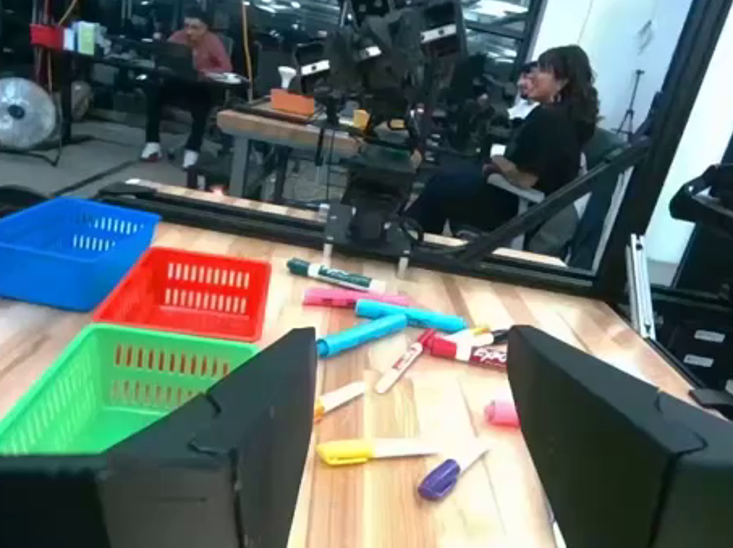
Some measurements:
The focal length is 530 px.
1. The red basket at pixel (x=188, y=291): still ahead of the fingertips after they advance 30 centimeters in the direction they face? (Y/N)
Y
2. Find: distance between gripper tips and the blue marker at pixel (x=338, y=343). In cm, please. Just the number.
37.2
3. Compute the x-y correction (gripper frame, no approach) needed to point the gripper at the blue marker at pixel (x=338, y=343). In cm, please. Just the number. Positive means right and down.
-3.9, 17.6
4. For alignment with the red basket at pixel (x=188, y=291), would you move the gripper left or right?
left
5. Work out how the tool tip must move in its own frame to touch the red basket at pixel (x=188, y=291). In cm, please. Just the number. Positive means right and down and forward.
-18.4, 14.2, 36.4
